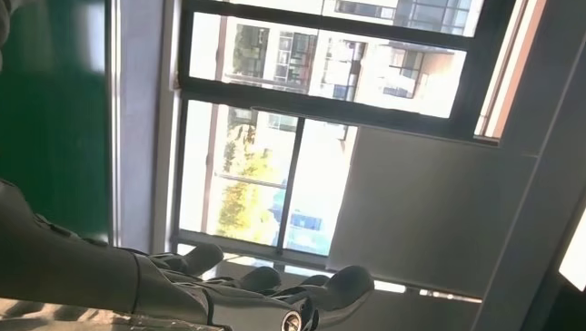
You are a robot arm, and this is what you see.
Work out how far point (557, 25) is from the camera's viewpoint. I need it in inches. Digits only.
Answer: 91.0
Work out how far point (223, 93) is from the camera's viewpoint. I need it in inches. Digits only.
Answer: 113.6
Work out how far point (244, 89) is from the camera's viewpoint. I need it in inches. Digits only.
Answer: 112.5
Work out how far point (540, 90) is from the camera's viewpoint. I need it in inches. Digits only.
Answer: 94.1
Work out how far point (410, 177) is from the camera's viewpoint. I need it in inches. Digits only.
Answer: 104.5
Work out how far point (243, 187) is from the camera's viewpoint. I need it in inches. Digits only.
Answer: 120.3
